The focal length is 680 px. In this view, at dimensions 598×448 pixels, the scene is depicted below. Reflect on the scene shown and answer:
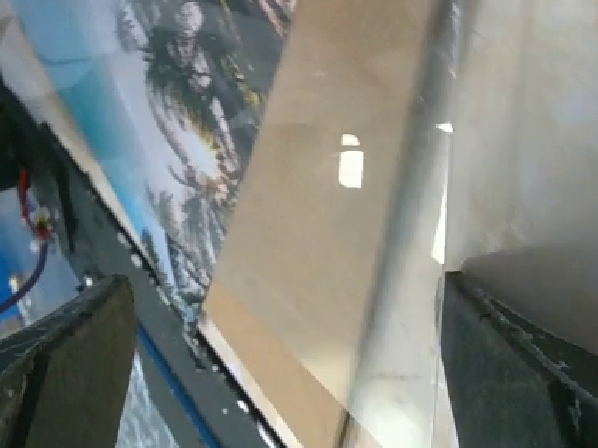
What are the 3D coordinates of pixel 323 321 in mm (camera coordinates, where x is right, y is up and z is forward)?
(7, -28, 199)

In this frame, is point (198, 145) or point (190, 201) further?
point (190, 201)

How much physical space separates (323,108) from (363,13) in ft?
0.098

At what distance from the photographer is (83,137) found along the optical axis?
358 millimetres

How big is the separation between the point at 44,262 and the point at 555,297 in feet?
1.753

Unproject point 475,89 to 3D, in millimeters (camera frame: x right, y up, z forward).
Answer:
(32, 25, 121)

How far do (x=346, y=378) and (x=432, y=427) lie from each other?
3.3cm

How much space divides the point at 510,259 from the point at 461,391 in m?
0.027

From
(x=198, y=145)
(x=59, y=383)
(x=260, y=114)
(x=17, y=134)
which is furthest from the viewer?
(x=17, y=134)

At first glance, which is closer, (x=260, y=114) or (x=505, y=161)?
(x=505, y=161)

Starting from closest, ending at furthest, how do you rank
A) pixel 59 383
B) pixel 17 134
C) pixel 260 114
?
1. pixel 59 383
2. pixel 260 114
3. pixel 17 134

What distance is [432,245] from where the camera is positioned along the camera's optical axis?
0.490 ft

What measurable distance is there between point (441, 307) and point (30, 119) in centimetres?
37.4

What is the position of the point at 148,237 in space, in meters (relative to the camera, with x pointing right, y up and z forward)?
(-0.071, -0.006, 0.318)

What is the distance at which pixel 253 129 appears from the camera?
0.193 m

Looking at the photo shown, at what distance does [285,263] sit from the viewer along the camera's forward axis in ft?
0.675

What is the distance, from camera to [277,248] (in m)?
0.206

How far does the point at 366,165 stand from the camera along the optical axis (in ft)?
0.509

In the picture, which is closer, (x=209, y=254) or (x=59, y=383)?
(x=59, y=383)

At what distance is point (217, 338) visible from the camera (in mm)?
302

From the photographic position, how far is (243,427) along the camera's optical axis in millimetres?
310

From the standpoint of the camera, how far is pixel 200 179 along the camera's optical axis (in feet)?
0.789

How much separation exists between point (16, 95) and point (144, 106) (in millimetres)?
242
